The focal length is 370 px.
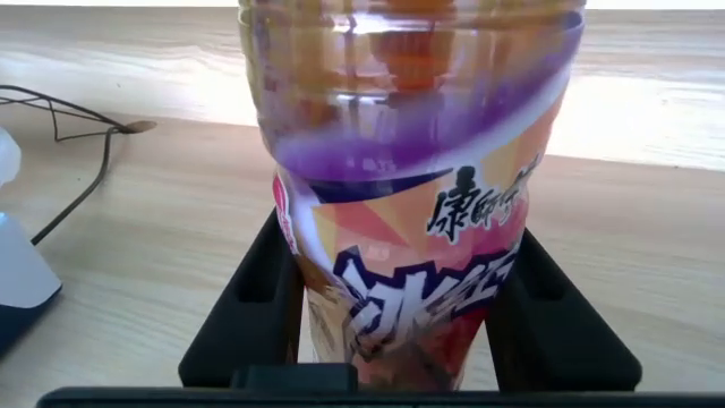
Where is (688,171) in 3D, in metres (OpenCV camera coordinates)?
(0.338, -0.033, 0.383)

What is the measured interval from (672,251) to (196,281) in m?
0.385

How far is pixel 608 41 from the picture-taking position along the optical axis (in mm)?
348

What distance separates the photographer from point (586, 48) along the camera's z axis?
356mm

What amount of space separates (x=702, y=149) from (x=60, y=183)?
693 millimetres

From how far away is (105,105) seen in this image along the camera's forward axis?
0.597 meters

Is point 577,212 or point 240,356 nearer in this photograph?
point 240,356

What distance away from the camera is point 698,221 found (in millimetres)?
332

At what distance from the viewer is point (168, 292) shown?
27.4 cm

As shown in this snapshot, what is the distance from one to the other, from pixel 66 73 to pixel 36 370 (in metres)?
0.559

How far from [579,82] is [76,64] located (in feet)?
2.306

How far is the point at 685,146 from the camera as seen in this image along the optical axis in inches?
14.76

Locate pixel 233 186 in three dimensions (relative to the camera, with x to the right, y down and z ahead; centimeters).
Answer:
(-14.3, -1.9, 41.3)

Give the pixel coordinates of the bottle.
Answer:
(414, 194)

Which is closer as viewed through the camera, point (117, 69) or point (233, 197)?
point (233, 197)

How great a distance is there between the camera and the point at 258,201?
387 millimetres

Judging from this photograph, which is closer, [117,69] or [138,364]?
[138,364]

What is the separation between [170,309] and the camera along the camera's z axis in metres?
0.259
